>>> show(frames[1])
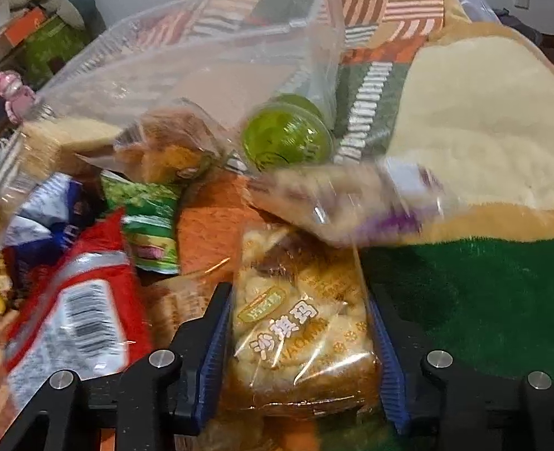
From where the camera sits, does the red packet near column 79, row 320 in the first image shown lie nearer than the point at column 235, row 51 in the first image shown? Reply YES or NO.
YES
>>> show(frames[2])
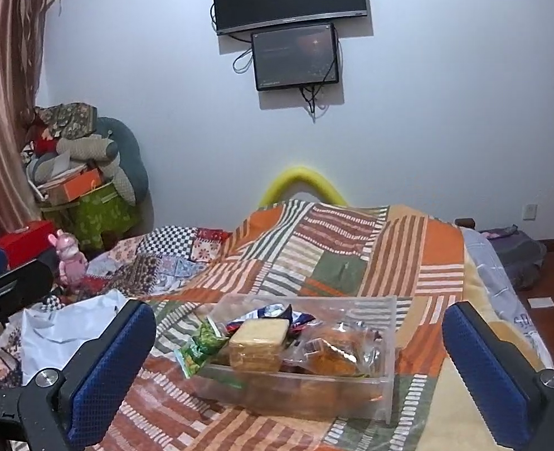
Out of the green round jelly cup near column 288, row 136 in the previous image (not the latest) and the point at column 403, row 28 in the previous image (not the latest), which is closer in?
The green round jelly cup near column 288, row 136 in the previous image (not the latest) is closer.
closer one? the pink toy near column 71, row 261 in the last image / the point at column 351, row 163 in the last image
The pink toy near column 71, row 261 in the last image is the nearer one.
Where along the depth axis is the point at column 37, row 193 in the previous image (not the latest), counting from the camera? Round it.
17 centimeters.
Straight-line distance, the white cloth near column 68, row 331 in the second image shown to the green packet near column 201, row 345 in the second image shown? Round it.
Approximately 66 centimeters.
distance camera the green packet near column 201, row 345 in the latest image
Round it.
Roughly 37 centimeters.
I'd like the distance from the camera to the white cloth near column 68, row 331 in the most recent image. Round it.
78 centimeters or so.
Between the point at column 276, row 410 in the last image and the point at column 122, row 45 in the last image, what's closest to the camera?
That's the point at column 276, row 410 in the last image.
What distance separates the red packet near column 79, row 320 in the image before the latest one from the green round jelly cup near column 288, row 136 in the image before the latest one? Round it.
About 14 centimeters.
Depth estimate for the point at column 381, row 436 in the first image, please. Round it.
About 11 centimeters from the camera.
